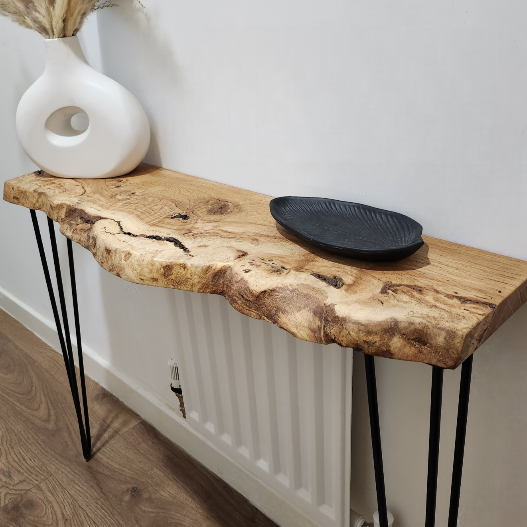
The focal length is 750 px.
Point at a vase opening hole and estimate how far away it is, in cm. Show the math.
Pixel: (66, 124)
Opposite edges: (46, 132), (87, 115)
Size in pixels = √((87 - 46)² + (132 - 115)²) = 44 px
Real size ≈ 9.5 cm
Depth = focal length · real size / size in pixels = 750 · 9.5 / 44 = 161.9 cm
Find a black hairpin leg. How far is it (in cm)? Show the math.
Pixel: (66, 328)
Opposite edges: (34, 212), (89, 456)
Size in pixels = √((89 - 34)² + (456 - 212)²) = 250 px
Real size ≈ 63.6 cm
Depth = focal length · real size / size in pixels = 750 · 63.6 / 250 = 190.8 cm
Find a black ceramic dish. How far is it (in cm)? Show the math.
Pixel: (349, 227)
Opposite edges: (269, 208), (422, 244)
Size in pixels = √((422 - 269)² + (244 - 208)²) = 157 px
Real size ≈ 25.8 cm
Depth = focal length · real size / size in pixels = 750 · 25.8 / 157 = 123.2 cm
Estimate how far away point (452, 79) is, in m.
1.182
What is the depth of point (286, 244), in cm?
124.2
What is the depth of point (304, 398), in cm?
150.8
